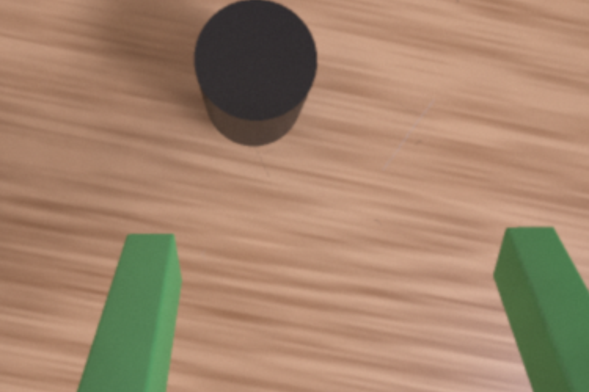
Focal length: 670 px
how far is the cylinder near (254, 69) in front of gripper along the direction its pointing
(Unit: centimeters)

6.7 cm ahead.

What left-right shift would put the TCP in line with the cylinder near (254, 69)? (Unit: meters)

Probably 0.017 m left.

